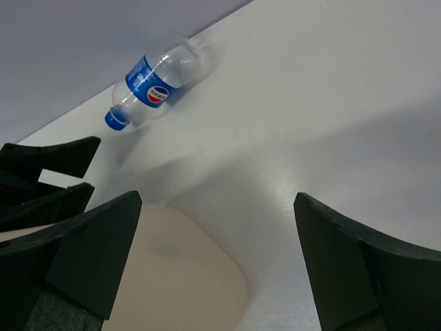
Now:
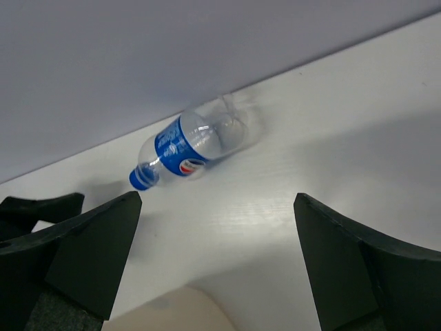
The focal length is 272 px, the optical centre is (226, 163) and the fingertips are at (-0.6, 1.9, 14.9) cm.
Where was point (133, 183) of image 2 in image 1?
[109, 122]
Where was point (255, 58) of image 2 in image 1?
out of view
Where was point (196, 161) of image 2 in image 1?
[161, 89]
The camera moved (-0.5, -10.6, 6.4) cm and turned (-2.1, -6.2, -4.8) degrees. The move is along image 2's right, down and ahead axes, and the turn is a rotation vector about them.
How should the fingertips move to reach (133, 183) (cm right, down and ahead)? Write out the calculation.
Same point in image 1: (109, 122)
Lens distortion: small
With the camera's turn undone = (109, 122) rotated by (2.1, 6.2, 4.8) degrees = (146, 105)
Shift in y = 105 − 183 = -78 px
Pixels from centre = 105 − 163 = -58 px
Depth = (focal length × move down − pixels from centre × move ahead) / shift = (272 × (-10.6) − (-58) × 6.4) / (-78) = (-2883.2 − (-371.2)) / (-78) = -2512 / (-78) = 32.2 cm
Right of the camera = (x − centre x) × depth / focal length = (133 − 226) × 32.2 / 272 = -11.0 cm
Down from the camera = (y − centre y) × depth / focal length = (183 − 163) × 32.2 / 272 = 2.4 cm
From the fingertips = (right, down, depth) − fingertips = (-11.0, 2.4, 32.2) − (-0.6, 1.9, 14.9) = (-10.4, 0.5, 17.3) cm
Would closing now pinch that exact spot? no
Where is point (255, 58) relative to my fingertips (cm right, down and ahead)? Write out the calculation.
Same point in image 1: out of view, so can't triangulate
Depth ≈ 22.7 cm
Right of the camera = (x − centre x) × depth / focal length = (255 − 226) × 22.7 / 272 = 2.4 cm
Down from the camera = (y − centre y) × depth / focal length = (58 − 163) × 22.7 / 272 = -8.8 cm
From the fingertips = (right, down, depth) − fingertips = (2.4, -8.8, 22.7) − (-0.6, 1.9, 14.9) = (3.0, -10.7, 7.8) cm
Would closing now pinch that exact spot? no
